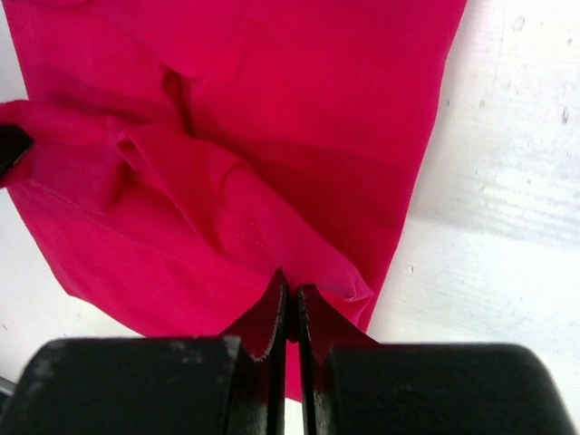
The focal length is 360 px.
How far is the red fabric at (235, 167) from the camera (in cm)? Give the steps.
Physical span ≈ 19.6 cm
Opposite edges: (16, 167), (418, 167)
Span in pixels = 418 − 16 = 402 px
Distance = focal length × physical span ÷ span in pixels = 360 × 19.6 ÷ 402 = 17.6 cm
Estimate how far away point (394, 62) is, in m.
0.14
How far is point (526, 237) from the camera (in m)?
0.16
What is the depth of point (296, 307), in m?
0.10
